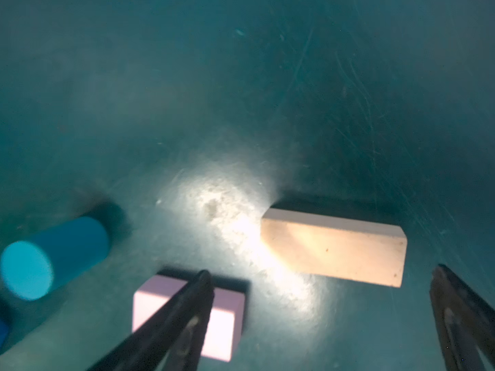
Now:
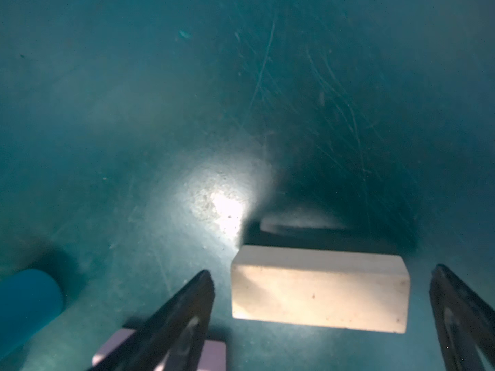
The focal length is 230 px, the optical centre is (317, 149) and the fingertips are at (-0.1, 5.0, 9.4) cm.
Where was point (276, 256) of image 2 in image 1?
[298, 215]
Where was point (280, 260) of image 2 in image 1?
[301, 218]
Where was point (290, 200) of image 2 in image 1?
[312, 172]
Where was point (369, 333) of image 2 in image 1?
[371, 285]
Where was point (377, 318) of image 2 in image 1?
[378, 272]
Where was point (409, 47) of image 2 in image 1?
[416, 55]
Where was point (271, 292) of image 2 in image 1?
[292, 244]
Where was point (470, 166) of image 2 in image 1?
[461, 155]
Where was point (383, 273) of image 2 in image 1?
[386, 235]
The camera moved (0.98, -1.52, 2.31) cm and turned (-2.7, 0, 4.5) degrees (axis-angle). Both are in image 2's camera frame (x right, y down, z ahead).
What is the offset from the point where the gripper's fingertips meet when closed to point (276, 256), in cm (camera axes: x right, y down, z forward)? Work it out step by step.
In image 1: (298, 215)
Lens distortion: small
Without the rotation = (298, 215) rotated by (2.7, 0, -4.5) degrees = (303, 205)
Shift in y = 205 - 256 = -51 px
Pixels from centre = 205 - 149 = 56 px
Depth = (focal length × move down - pixels from centre × move ahead) / shift = (230 × (-1.52) - 56 × 2.31) / (-51) = (-349.6 - 129.36) / (-51) = -478.96 / (-51) = 9.4 cm
Right of the camera ≈ -1.7 cm
Down from the camera ≈ 4.1 cm
From the fingertips = (right, down, depth) - fingertips = (-1.7, 4.1, 9.4) - (-0.1, 5.0, 9.4) = (-1.6, -0.9, 0.0) cm
Between the fingers? yes
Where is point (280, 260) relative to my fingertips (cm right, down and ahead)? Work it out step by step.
In image 1: (301, 218)
Lens distortion: small
Without the rotation = (301, 218) rotated by (2.7, 0, -4.5) degrees = (306, 207)
Shift in y = 207 - 260 = -53 px
Pixels from centre = 207 - 149 = 58 px
Depth = (focal length × move down - pixels from centre × move ahead) / shift = (230 × (-1.52) - 58 × 2.31) / (-53) = (-349.6 - 133.98) / (-53) = -483.58 / (-53) = 9.1 cm
Right of the camera ≈ -1.5 cm
Down from the camera ≈ 4.1 cm
From the fingertips = (right, down, depth) - fingertips = (-1.5, 4.1, 9.1) - (-0.1, 5.0, 9.4) = (-1.4, -0.9, -0.3) cm
Between the fingers? yes
